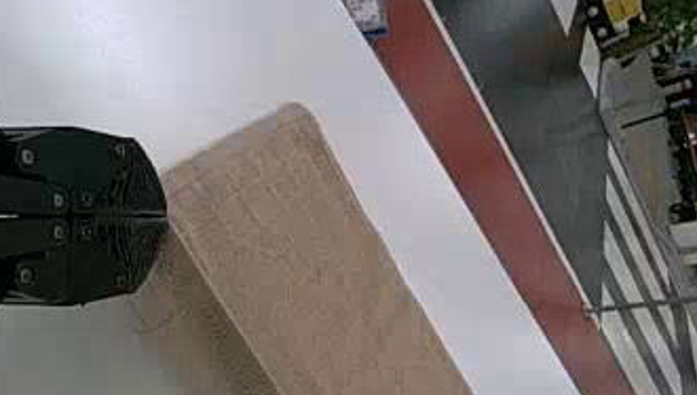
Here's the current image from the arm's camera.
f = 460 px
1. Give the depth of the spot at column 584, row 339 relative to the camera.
The depth of the spot at column 584, row 339 is 3313 millimeters.
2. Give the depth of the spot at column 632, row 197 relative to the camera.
The depth of the spot at column 632, row 197 is 6197 millimeters.
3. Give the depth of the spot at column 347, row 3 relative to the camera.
The depth of the spot at column 347, row 3 is 2002 millimeters.
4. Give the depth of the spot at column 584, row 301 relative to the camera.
The depth of the spot at column 584, row 301 is 3549 millimeters.
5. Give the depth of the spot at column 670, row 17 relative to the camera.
The depth of the spot at column 670, row 17 is 7685 millimeters.
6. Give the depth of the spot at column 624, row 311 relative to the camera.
The depth of the spot at column 624, row 311 is 4320 millimeters.
